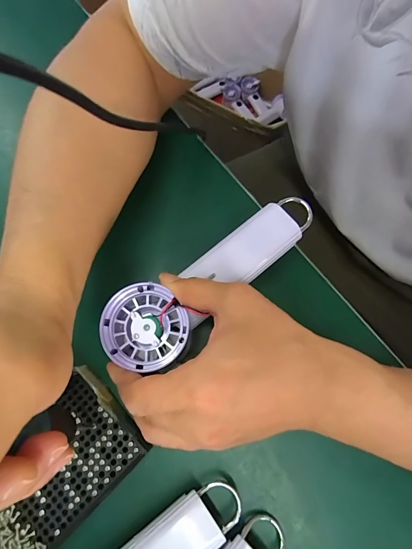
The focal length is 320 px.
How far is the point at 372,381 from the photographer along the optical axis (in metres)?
0.188

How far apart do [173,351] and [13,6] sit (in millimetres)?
514

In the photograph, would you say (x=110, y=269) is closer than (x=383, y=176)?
Yes

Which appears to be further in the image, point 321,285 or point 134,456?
point 321,285

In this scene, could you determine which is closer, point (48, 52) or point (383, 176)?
point (383, 176)

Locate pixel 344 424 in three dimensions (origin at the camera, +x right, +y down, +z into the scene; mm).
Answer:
(87, 95, 203)

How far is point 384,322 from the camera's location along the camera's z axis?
428 mm

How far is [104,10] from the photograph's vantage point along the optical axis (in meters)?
0.246

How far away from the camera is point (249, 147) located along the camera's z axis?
0.746m

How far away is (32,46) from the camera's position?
0.490m

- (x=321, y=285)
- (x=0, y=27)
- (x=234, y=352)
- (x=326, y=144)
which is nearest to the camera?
(x=234, y=352)

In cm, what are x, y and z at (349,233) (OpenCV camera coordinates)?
(18.1, -5.1, 41.3)

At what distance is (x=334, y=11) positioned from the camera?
212 mm

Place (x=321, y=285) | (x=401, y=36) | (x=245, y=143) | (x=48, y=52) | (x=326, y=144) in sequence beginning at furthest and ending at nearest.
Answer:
(x=245, y=143)
(x=48, y=52)
(x=326, y=144)
(x=321, y=285)
(x=401, y=36)

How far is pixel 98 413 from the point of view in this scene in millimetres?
254

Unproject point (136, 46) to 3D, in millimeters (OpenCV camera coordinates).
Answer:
(-52, -170, 246)

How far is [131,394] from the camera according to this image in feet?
0.627

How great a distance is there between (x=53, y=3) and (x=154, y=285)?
0.458 metres

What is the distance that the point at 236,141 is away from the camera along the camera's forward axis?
2.425 feet

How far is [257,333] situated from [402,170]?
24.1 centimetres

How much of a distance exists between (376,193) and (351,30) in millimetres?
170

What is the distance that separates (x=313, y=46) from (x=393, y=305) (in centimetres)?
33.7

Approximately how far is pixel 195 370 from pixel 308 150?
0.279m
